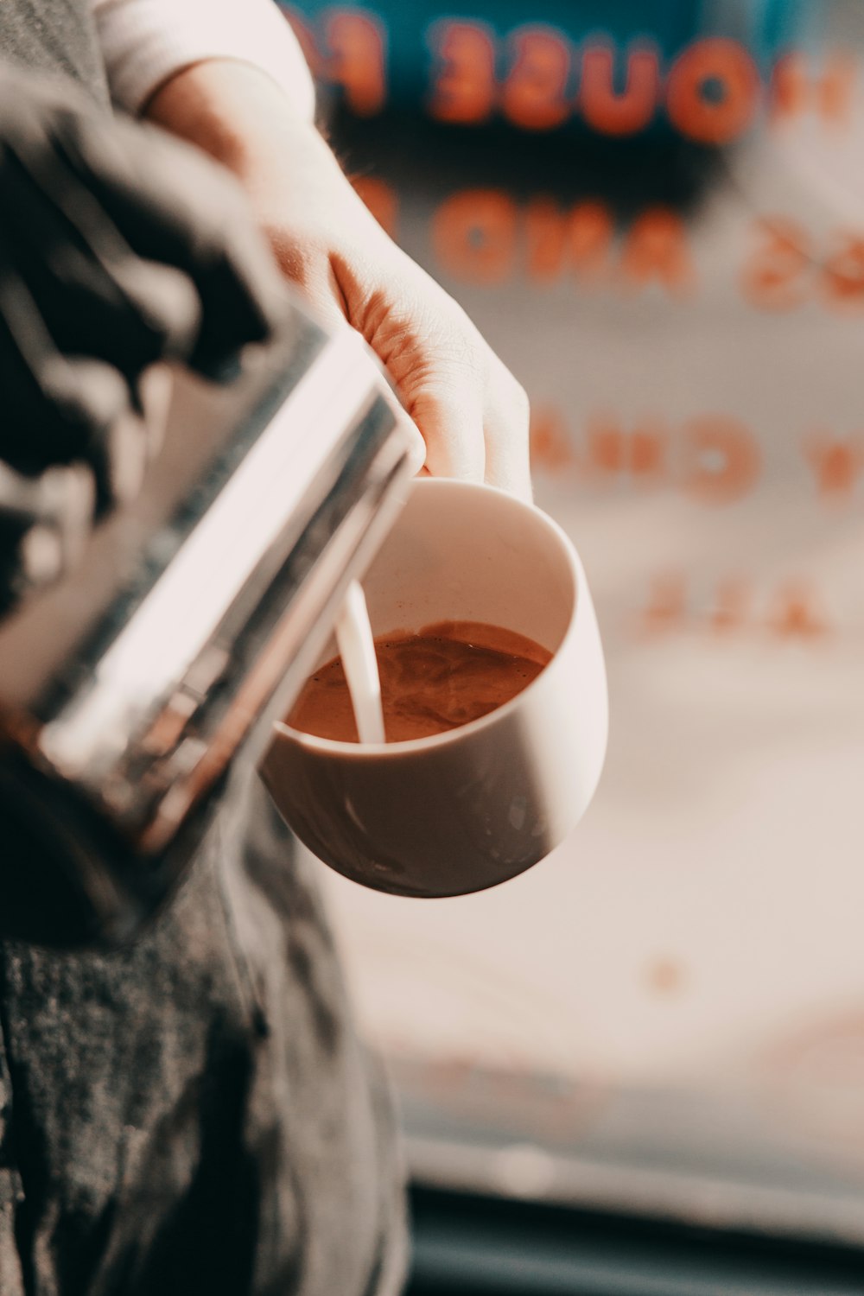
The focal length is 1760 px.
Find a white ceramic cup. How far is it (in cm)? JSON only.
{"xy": [475, 762], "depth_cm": 41.0}
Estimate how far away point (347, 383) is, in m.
0.367
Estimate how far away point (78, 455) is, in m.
0.323
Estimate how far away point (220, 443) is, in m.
0.347
